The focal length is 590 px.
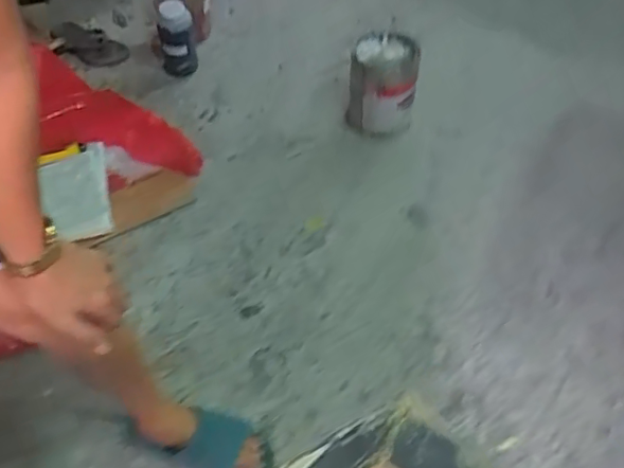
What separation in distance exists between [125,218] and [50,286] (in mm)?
729

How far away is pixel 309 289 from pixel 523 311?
16.81 inches

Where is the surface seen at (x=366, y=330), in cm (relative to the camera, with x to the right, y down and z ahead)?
(10.3, 18.4, 112.5)

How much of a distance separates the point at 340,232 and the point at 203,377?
0.43 meters

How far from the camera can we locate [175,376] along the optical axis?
1.06m

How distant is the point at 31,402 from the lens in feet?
3.52

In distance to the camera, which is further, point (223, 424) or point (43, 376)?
point (43, 376)

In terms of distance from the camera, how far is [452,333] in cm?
112.7

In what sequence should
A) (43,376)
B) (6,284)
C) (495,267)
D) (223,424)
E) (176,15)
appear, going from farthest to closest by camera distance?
(176,15) > (495,267) > (43,376) > (223,424) > (6,284)

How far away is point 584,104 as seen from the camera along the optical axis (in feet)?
5.59

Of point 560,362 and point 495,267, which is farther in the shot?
point 495,267

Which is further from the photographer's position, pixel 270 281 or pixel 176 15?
pixel 176 15

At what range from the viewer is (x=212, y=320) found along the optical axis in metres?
1.16

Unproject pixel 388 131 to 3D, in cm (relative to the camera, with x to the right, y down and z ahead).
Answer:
(18.8, -25.1, 145.7)

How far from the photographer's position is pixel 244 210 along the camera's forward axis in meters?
1.35

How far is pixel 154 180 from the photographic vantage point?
137.9 cm

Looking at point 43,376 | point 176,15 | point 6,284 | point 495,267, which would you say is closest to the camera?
point 6,284

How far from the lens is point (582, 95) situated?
1.73 meters

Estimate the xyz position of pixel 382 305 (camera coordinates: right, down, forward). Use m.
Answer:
(0.139, 0.140, 1.159)

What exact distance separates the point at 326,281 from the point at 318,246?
9.1cm

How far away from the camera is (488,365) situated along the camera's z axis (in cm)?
108.4

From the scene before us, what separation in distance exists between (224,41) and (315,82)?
1.036 feet

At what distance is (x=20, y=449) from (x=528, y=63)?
63.51 inches
